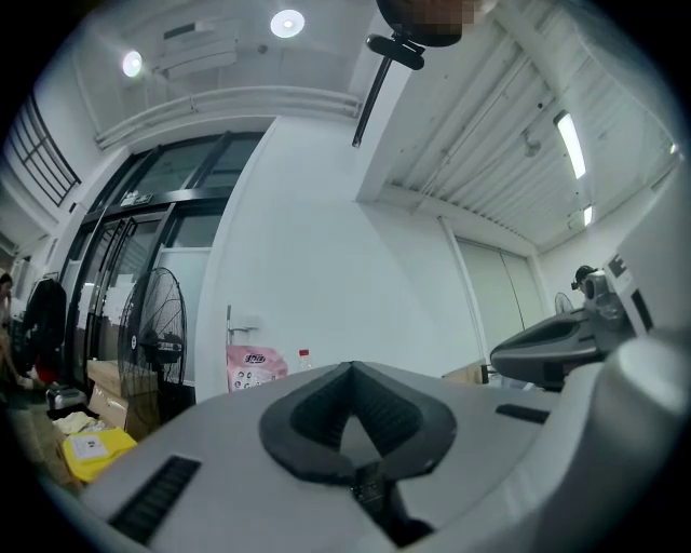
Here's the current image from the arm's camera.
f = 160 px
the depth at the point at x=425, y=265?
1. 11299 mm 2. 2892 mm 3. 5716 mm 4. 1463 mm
4

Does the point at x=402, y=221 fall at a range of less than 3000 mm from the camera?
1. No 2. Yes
2

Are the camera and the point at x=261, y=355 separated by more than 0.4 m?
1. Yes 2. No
1

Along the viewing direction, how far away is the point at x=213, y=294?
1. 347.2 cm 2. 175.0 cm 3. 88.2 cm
3

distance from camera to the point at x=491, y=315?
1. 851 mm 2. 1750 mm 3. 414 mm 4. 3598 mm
2

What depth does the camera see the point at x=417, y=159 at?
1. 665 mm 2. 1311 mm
2

